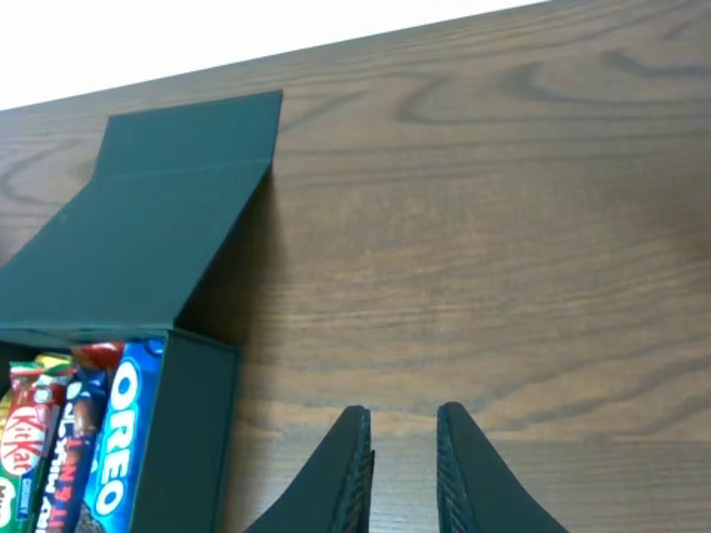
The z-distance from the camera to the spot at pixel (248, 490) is 34.0 cm.
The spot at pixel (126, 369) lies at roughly 32.1 cm from the camera.
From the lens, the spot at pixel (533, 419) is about 29.1 cm away.
